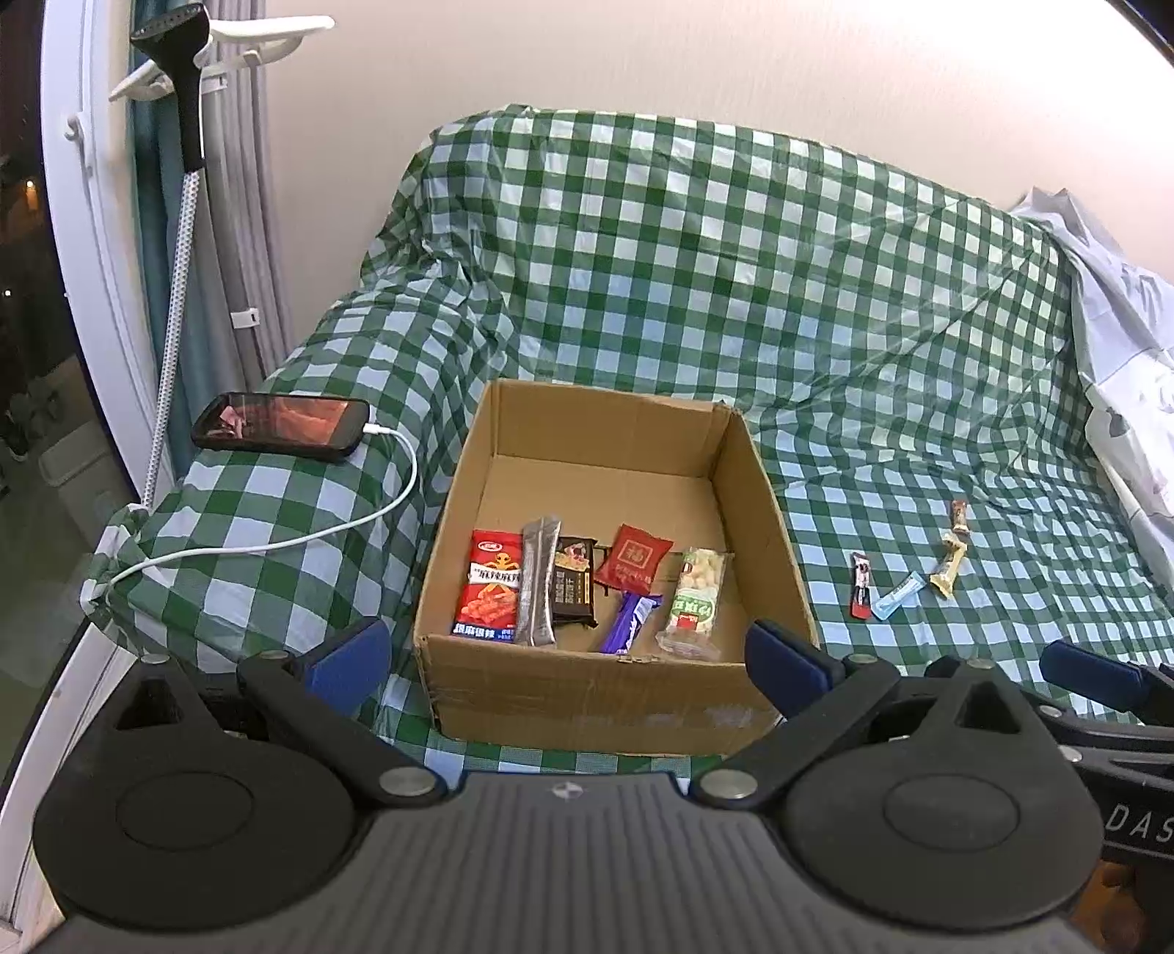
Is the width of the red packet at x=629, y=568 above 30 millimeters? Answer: Yes.
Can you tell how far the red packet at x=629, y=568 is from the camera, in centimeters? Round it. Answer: 51 centimeters.
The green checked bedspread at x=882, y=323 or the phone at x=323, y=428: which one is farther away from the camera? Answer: The green checked bedspread.
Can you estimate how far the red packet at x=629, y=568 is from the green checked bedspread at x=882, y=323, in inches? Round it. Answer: 24 inches.
